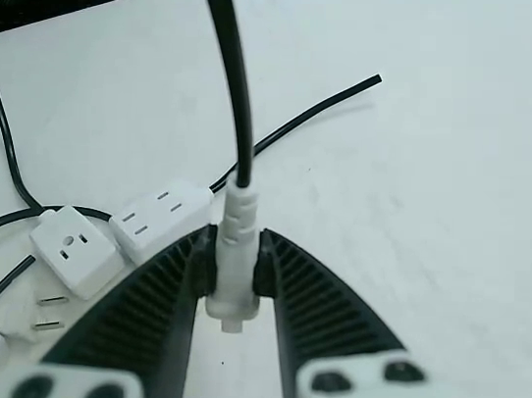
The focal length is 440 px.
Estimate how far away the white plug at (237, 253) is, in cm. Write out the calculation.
True span ≈ 1.2 cm
Edges: (216, 253), (258, 254)
Apparent span = √((258 − 216)² + (254 − 253)²) = 42 px
Depth = focal length × true span / apparent span = 440 × 1.2 / 42 = 12.6 cm
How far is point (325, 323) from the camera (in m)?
0.093
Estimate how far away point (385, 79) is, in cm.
31.0
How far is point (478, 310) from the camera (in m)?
0.211
